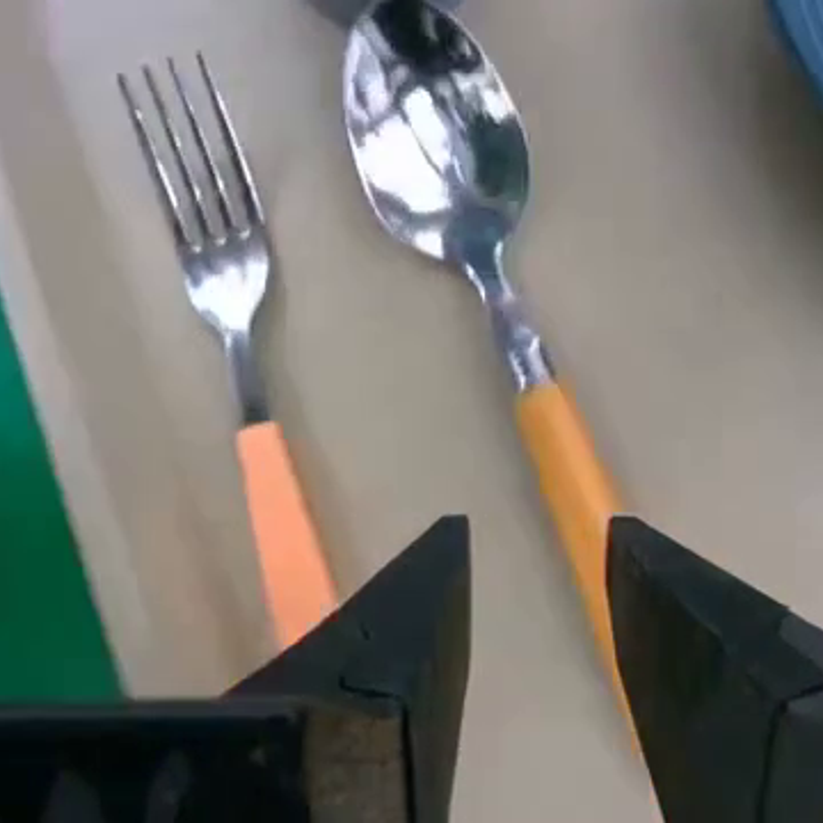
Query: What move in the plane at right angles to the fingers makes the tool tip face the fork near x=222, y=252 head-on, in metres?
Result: 0.076 m to the left, then 0.030 m up
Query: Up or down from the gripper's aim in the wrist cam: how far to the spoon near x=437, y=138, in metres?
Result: 0.058 m up
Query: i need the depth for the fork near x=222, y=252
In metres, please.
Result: 0.193 m
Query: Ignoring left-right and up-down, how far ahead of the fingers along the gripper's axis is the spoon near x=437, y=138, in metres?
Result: 0.114 m
